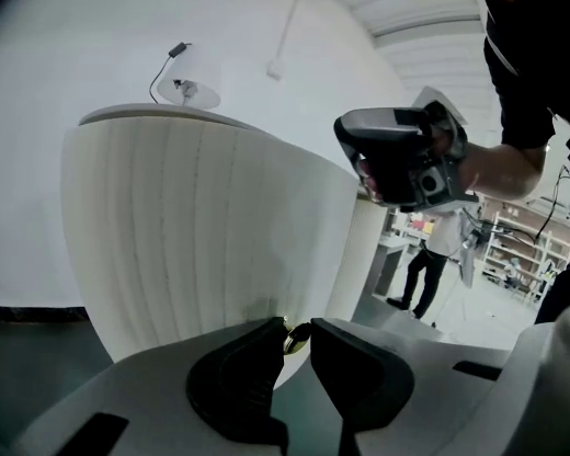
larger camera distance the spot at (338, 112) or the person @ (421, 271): The person @ (421, 271)
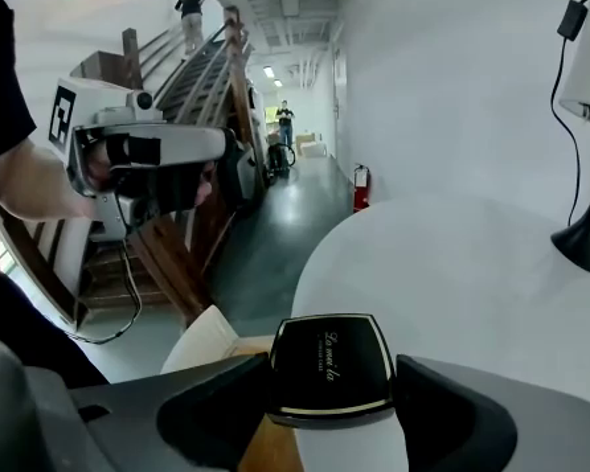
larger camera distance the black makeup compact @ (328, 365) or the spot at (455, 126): The spot at (455, 126)
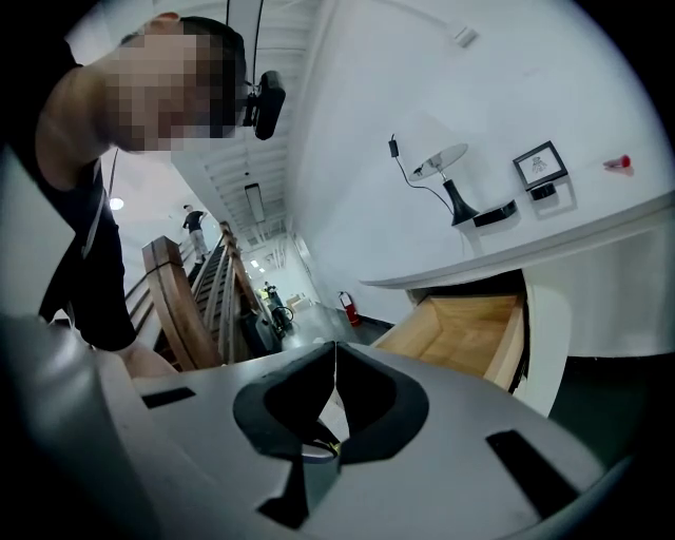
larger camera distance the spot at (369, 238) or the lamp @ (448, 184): The spot at (369, 238)
